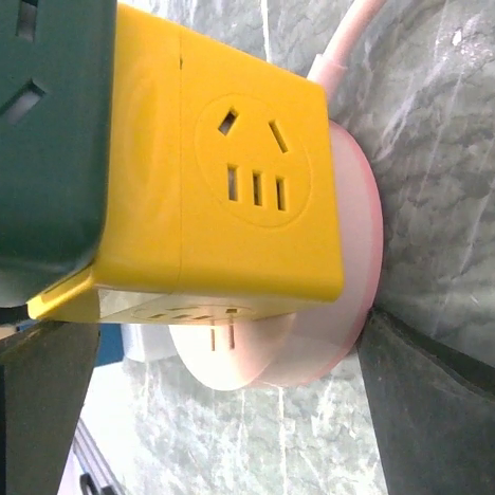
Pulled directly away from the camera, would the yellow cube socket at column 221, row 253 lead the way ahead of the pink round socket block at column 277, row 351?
no

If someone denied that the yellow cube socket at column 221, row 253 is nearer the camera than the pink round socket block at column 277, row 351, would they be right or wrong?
wrong

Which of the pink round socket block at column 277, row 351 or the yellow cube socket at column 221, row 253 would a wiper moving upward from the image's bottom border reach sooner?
the pink round socket block

